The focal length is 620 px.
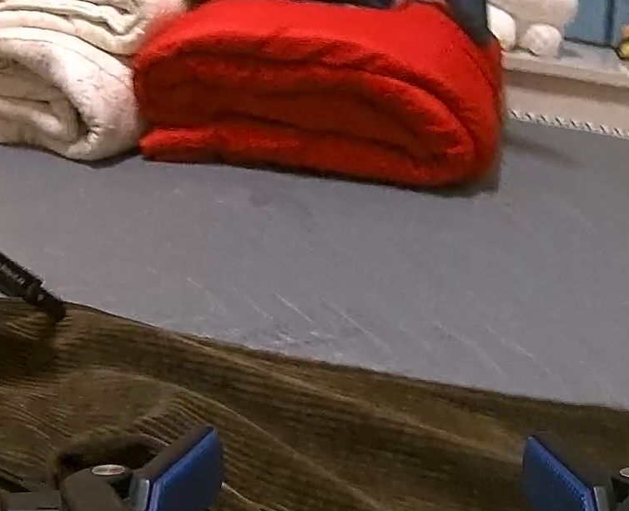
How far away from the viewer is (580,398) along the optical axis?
46.6 centimetres

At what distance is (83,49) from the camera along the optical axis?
0.977m

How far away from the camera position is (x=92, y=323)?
20.27 inches

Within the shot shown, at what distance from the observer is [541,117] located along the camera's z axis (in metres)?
1.249

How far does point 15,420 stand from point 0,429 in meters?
0.014

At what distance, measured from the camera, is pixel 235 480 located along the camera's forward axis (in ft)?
1.223

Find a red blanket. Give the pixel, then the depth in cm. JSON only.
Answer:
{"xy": [322, 102], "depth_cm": 86.4}

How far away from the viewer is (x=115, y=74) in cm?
97.5

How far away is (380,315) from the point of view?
0.587 metres

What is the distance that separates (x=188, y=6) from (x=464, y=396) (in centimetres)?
85.1

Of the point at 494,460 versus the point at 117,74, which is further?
the point at 117,74

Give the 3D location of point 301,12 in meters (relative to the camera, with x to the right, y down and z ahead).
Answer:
(-0.024, -0.354, 0.860)

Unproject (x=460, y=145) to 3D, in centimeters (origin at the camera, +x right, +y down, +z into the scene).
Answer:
(19.5, -15.1, 82.4)

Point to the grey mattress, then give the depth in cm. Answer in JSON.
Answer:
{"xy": [545, 268], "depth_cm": 66.9}

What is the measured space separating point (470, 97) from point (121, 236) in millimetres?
502

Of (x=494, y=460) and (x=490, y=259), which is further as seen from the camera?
(x=490, y=259)

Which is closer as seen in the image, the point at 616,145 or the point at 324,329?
the point at 324,329

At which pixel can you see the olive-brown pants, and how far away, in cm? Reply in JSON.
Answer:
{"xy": [379, 449], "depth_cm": 39.8}

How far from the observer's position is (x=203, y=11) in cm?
93.4

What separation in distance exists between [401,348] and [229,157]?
1.785ft
